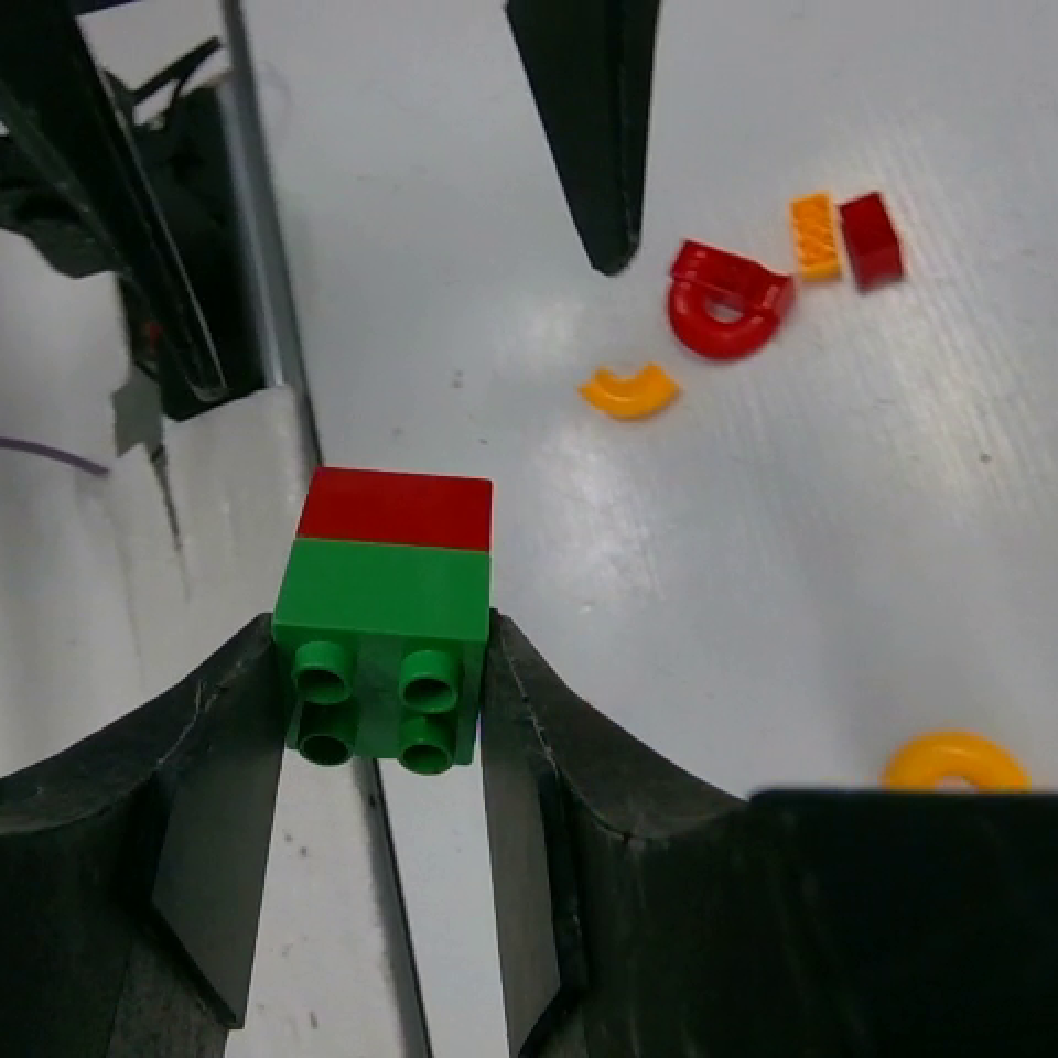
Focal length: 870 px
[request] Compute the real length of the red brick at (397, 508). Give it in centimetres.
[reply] It's about 3.1 cm long.
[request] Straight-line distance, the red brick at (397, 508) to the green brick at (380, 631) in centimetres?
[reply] It's about 2.7 cm.
